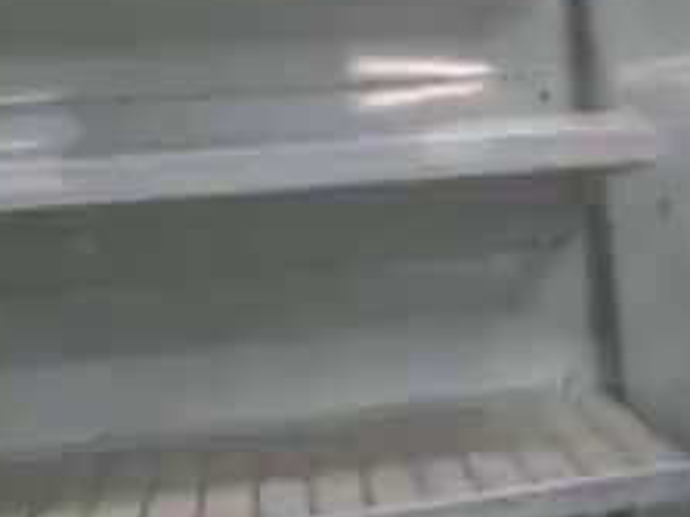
the point at x=301, y=66 depth estimate	1.38m
the point at x=533, y=354 depth value	1.40m
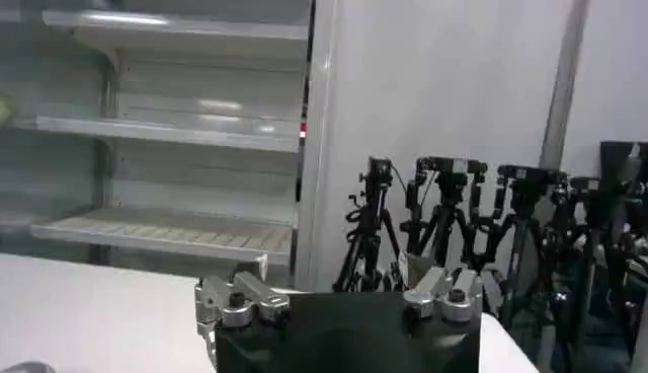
the point at x=333, y=142 depth estimate	1.55m
the point at x=134, y=232 depth value	1.17m
